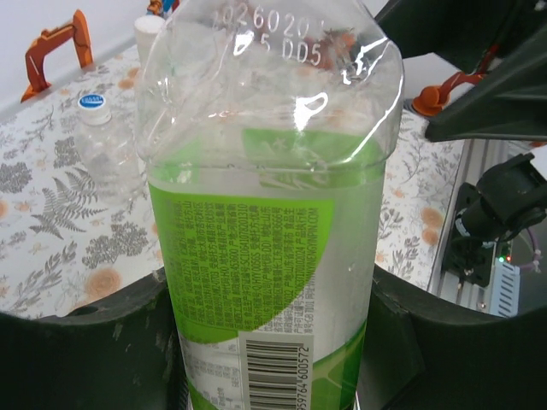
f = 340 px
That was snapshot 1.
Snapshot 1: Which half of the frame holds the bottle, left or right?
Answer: left
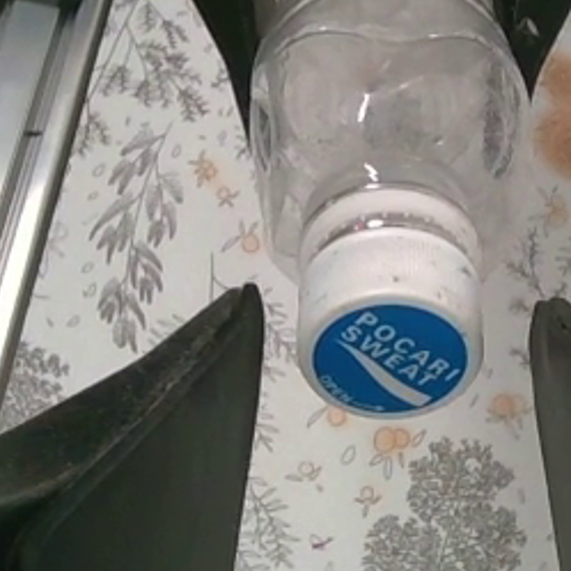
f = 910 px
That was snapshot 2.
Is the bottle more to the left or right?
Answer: right
